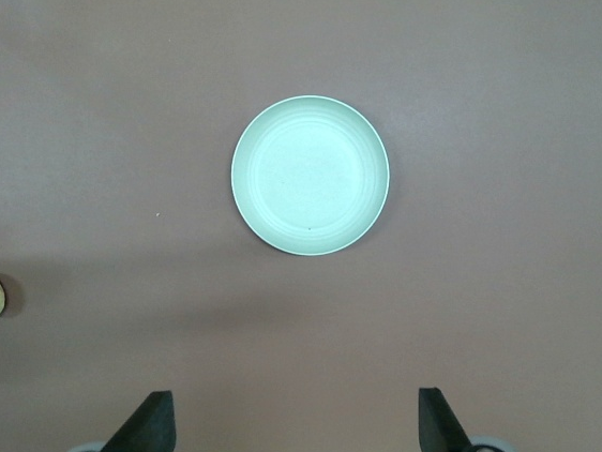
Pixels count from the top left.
the pale green plate width estimate: 22.6 cm
distance camera to the pale green plate: 60.6 cm
